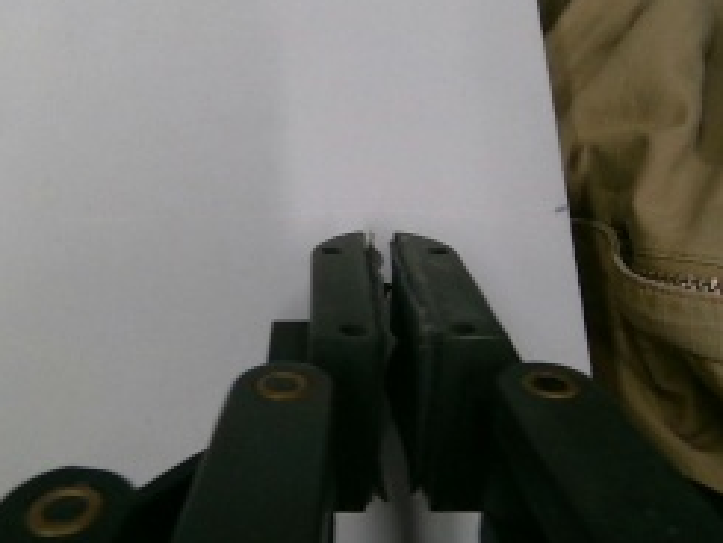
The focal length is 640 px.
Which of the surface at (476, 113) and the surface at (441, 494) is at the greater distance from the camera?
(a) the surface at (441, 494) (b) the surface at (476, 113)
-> b
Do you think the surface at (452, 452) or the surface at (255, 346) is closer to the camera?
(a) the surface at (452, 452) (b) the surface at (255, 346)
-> a
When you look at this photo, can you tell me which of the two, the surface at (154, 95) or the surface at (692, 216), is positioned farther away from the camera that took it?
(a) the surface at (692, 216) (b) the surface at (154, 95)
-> a
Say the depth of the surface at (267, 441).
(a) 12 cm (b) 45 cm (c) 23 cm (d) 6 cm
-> d
